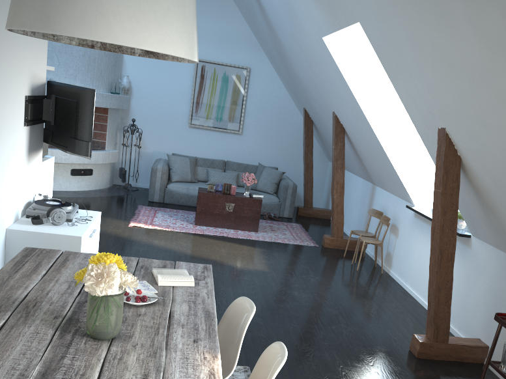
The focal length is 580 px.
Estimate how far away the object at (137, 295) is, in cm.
289.6
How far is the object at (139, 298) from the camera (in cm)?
291.5
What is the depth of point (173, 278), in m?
3.306
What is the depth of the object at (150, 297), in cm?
292.6
